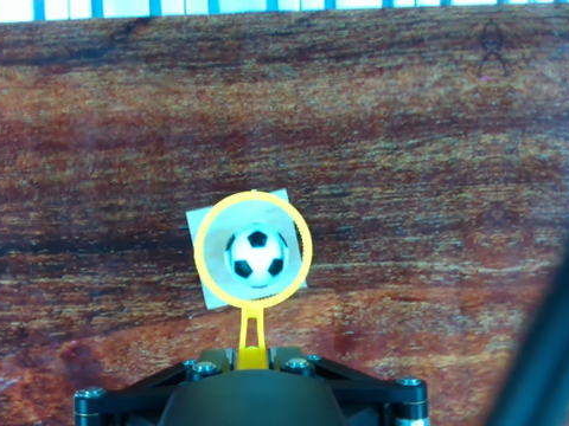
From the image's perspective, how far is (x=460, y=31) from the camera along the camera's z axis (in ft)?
1.24

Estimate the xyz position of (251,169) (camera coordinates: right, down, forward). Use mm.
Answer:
(-23, -30, 370)

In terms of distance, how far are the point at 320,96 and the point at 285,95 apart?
0.081 ft

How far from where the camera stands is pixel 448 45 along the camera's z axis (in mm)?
378

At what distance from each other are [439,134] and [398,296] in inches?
4.56

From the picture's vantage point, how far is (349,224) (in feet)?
1.23

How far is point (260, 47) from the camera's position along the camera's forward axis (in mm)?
370

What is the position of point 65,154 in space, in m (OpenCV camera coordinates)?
(-0.150, -0.040, 0.362)

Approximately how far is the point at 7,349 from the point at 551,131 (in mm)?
404

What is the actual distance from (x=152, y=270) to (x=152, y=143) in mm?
88

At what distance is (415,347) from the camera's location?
37.7 centimetres

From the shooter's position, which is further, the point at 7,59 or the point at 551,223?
the point at 551,223

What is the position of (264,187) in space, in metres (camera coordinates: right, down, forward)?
(-0.014, -0.018, 0.370)

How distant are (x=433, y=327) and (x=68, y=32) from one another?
1.061ft

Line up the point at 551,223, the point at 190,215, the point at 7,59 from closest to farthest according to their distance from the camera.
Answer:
1. the point at 190,215
2. the point at 7,59
3. the point at 551,223

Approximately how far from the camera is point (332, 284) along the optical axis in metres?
0.37

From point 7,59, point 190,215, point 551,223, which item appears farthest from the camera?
point 551,223

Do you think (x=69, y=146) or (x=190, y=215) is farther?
(x=69, y=146)

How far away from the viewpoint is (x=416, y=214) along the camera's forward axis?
0.38 m

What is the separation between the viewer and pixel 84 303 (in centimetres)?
36.2

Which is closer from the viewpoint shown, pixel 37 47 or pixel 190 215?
pixel 190 215

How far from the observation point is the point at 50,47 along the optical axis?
361mm

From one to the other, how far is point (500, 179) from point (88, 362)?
312mm
